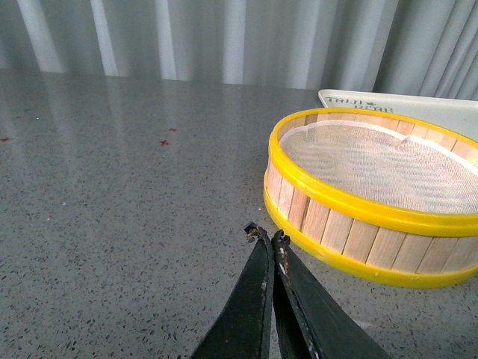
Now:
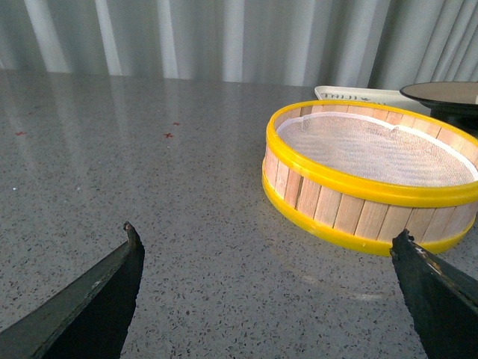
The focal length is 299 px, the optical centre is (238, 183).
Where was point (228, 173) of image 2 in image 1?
[227, 187]
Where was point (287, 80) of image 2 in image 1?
[290, 82]
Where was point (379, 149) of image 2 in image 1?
[389, 161]
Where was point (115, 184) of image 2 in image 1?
[104, 198]
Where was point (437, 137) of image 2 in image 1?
[452, 149]
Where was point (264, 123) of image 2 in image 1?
[265, 130]
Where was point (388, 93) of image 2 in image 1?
[397, 99]
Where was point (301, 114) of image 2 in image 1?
[306, 123]
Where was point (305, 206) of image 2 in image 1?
[312, 228]
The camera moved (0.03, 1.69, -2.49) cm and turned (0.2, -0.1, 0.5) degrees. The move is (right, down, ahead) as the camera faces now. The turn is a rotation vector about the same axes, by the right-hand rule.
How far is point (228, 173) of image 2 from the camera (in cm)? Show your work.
Same point in image 1: (227, 187)
Lens distortion: small
With the camera's turn undone = (227, 187) rotated by (-0.2, 0.1, -0.5) degrees = (228, 188)
Disparity in y = 188 - 173 = 15 px
Pixels from centre = 188 - 183 = 5 px
Depth = (focal length * move down - pixels from centre * move ahead) / disparity = (299 * 1.69 - 5 * (-2.49)) / 15 = (505.31 - (-12.45)) / 15 = 517.76 / 15 = 34.5 cm
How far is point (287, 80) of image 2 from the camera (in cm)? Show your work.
Same point in image 1: (290, 82)
Lens distortion: small
With the camera's turn undone = (290, 82) rotated by (-0.2, 0.1, -0.5) degrees = (290, 83)
Disparity in x = 290 - 287 = 3 px, too small to triangulate
Estimated depth: about 71.6 cm
